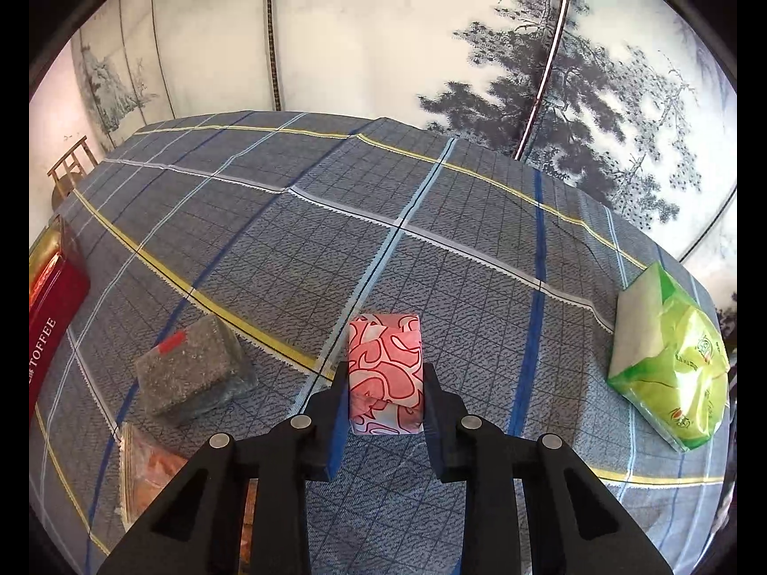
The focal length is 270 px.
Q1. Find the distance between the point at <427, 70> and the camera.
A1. 31.1 centimetres

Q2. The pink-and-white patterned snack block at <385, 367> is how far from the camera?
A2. 10.6 centimetres

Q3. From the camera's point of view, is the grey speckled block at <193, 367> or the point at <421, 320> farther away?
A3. The point at <421, 320>

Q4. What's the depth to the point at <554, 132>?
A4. 30.5 centimetres

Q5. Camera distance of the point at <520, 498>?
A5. 9.5 centimetres

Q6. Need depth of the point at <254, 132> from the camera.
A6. 27.3 centimetres

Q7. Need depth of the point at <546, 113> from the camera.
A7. 28.6 centimetres

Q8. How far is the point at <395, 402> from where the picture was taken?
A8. 10.1 centimetres

